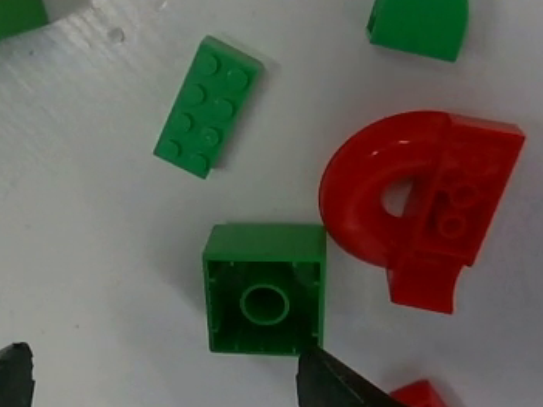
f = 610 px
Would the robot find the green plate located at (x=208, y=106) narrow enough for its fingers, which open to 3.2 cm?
yes
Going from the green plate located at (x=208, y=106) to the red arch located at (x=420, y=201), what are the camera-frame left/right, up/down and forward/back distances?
right by 5.1 cm; down by 2.5 cm; back by 0.7 cm
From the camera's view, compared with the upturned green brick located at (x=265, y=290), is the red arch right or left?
right
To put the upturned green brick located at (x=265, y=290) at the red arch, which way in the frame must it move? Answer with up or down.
up
